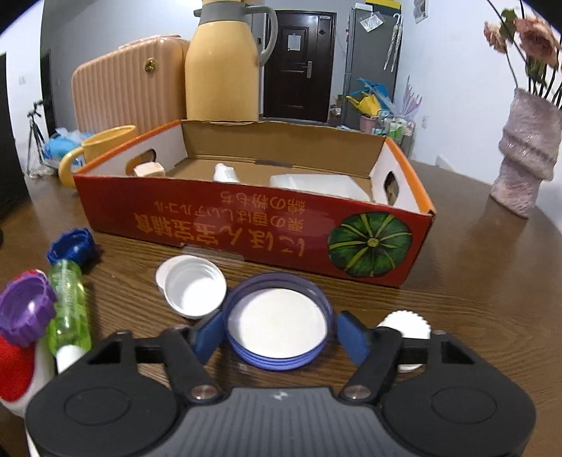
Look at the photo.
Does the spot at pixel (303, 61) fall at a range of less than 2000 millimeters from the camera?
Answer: no
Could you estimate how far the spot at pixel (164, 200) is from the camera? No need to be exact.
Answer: 188 millimeters
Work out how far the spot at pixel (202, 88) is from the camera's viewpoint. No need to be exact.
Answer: 373 millimeters
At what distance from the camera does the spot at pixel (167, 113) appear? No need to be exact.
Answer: 407 millimeters
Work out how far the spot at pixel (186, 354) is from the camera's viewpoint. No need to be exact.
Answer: 74 millimeters
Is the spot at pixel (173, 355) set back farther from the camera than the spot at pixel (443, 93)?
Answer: no
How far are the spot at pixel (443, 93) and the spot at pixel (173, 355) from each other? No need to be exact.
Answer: 1689 millimeters
